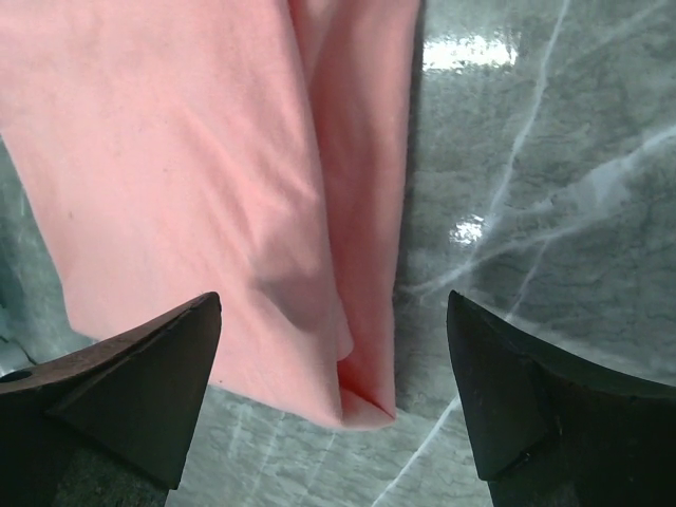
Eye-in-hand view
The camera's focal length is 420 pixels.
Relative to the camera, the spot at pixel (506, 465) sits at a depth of 9.3 centimeters.
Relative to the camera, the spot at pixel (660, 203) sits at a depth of 11.4 centimeters.
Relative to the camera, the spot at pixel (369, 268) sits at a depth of 16.3 centimeters.
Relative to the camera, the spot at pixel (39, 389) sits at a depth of 6.5 centimeters.
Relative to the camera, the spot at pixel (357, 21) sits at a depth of 12.3 centimeters.
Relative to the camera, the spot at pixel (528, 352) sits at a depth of 9.0 centimeters.
